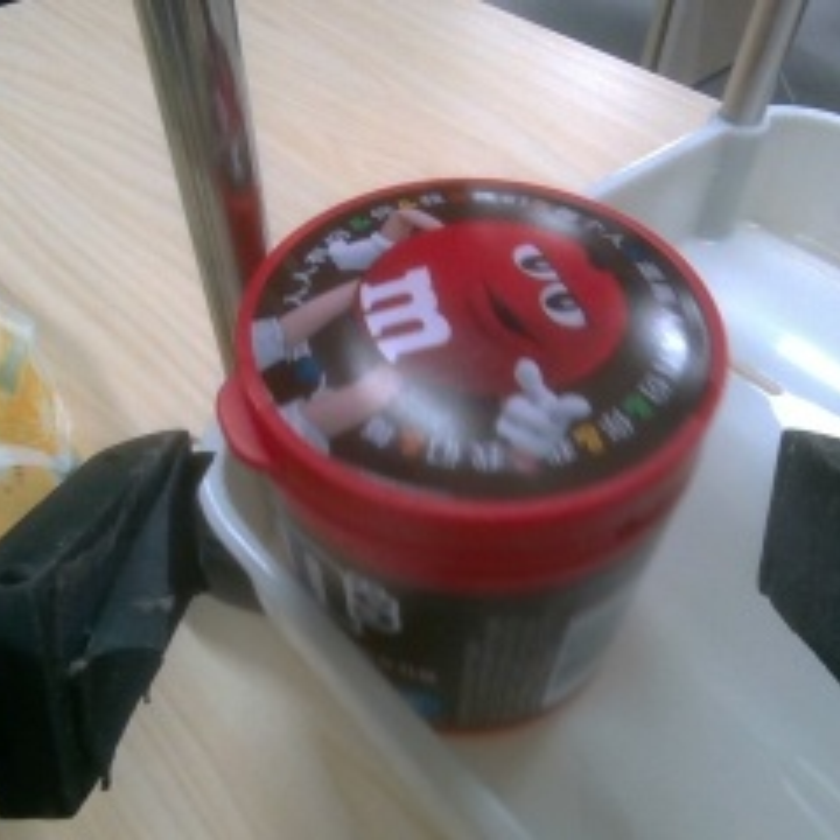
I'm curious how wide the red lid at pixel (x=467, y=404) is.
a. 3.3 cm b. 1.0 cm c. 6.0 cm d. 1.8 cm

c.

